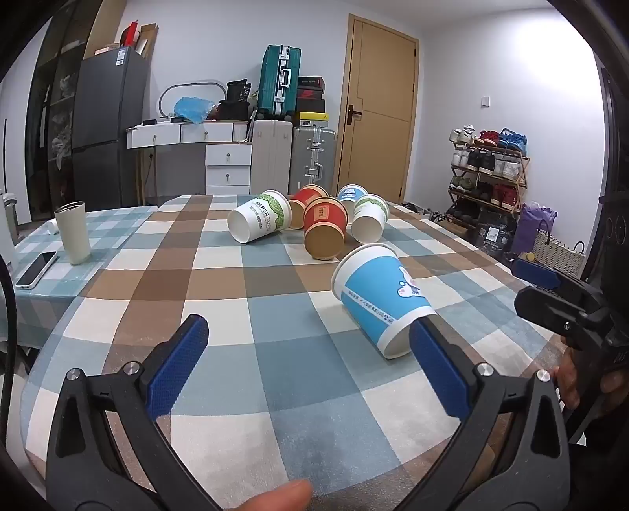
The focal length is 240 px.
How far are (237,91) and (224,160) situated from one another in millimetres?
544

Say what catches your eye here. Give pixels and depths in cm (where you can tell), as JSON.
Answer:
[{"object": "checked tablecloth", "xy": [275, 353], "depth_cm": 19.1}, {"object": "cream tumbler", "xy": [72, 232]}, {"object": "phone", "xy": [35, 269]}, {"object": "shoe rack", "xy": [487, 173], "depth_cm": 148.7}]

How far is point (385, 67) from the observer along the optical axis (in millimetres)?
2316

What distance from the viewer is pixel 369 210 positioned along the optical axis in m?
0.43

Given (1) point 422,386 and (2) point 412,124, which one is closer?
(1) point 422,386

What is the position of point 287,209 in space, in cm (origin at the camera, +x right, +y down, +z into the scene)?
(-3.6, -6.8, 41.3)

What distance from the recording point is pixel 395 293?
0.19 meters

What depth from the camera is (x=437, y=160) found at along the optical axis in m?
2.48

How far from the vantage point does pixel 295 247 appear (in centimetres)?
39.1

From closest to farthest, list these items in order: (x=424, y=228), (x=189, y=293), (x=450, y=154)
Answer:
(x=189, y=293) < (x=424, y=228) < (x=450, y=154)

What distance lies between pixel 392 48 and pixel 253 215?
133.09 inches

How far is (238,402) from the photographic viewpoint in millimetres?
142

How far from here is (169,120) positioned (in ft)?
4.77

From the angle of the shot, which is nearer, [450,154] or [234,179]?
[234,179]

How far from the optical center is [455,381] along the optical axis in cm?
6.2

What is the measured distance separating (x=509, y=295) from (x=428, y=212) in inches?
96.00

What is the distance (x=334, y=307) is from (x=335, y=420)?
0.13 metres

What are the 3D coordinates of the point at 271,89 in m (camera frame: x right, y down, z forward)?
(-0.276, -1.188, 1.514)
